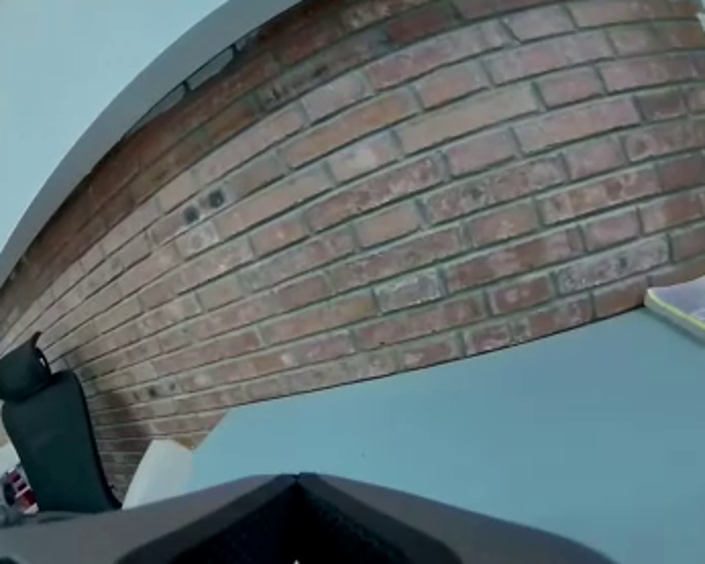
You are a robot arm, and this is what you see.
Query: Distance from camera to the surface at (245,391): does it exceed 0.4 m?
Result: Yes
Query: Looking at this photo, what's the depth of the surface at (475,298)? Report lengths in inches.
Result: Around 20.4 in
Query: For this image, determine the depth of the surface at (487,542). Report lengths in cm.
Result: Around 5.3 cm
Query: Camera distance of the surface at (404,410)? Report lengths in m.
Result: Around 0.454 m
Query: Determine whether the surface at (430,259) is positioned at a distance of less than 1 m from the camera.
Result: Yes
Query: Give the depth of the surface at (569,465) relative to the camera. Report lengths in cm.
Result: Around 25.4 cm
